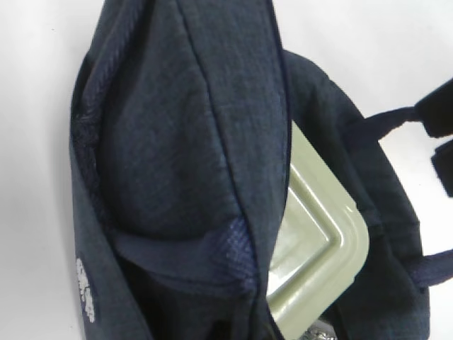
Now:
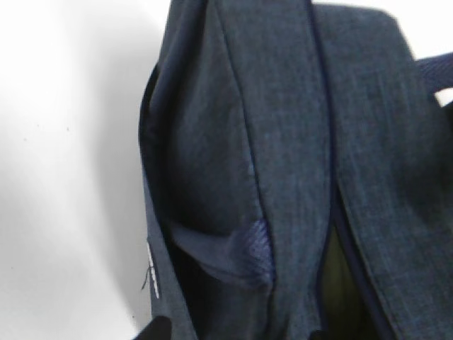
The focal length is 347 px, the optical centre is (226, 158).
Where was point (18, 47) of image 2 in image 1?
out of view
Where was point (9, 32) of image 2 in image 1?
out of view
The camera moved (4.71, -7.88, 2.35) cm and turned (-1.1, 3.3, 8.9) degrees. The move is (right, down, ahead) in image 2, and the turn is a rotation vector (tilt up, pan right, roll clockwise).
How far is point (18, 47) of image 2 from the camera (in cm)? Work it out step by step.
Match in image 1: out of view, so can't triangulate
Depth by eye ≈ 35.7 cm
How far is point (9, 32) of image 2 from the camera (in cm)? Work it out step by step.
Match in image 1: out of view, so can't triangulate
Depth by eye ≈ 35.9 cm
